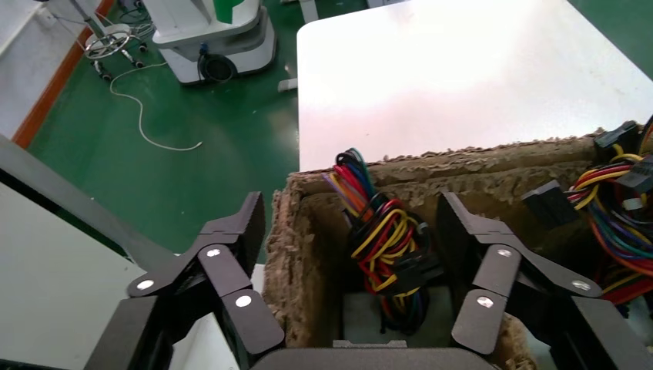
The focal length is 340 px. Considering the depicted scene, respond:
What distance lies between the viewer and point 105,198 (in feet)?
5.468

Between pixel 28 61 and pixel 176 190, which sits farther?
pixel 28 61

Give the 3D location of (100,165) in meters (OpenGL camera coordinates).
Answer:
(-1.263, 0.130, -1.842)

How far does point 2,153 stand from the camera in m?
0.452

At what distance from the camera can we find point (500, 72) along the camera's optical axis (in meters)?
0.622

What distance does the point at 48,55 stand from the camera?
2.346 m

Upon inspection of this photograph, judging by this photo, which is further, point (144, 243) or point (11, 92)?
point (11, 92)

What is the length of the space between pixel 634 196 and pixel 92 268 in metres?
0.686

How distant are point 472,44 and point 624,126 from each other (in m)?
0.620

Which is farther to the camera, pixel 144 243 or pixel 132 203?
pixel 132 203

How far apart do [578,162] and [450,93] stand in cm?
49.4

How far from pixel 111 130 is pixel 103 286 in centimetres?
179.3

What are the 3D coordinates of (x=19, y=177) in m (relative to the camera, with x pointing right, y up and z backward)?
(-0.440, 0.016, -0.473)

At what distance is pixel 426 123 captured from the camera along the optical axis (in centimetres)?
59.4

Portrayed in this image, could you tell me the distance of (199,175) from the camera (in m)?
1.594

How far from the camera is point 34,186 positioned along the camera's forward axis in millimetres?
493

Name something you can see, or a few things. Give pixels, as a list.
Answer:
- power supply (385, 254)
- cardboard box (293, 254)

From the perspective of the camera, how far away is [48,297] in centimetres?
47.9
